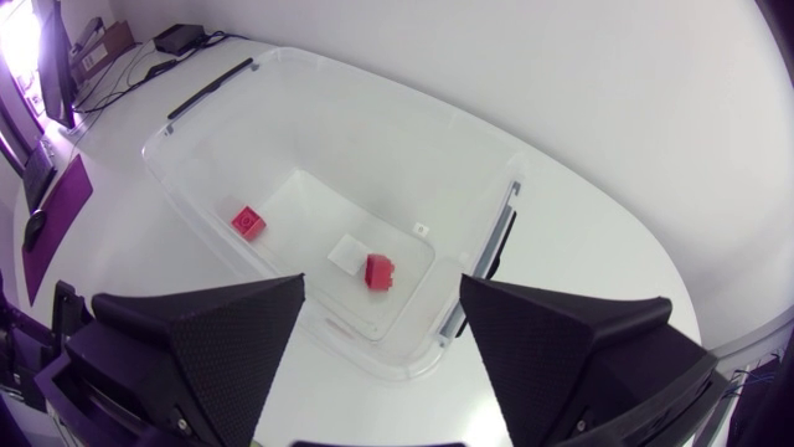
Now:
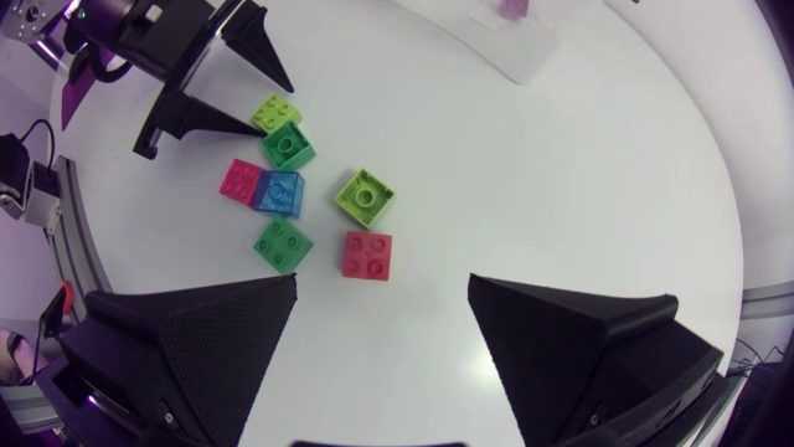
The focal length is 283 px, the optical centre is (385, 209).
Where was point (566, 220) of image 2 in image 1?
out of view
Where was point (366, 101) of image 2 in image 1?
hidden
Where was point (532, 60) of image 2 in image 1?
[395, 302]
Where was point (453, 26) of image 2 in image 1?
[312, 281]
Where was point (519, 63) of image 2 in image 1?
[378, 314]
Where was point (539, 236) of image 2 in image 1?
out of view
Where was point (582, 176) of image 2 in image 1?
[443, 414]
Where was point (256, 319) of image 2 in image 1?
on the gripper
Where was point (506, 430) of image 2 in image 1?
out of view
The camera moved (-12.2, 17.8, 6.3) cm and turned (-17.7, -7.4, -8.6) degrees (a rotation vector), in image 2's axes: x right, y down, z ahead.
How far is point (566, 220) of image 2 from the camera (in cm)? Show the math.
Match in image 1: out of view, so can't triangulate
Depth: about 21.5 cm
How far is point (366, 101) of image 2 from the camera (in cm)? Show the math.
Match in image 1: hidden, so can't triangulate
Depth: about 23.8 cm
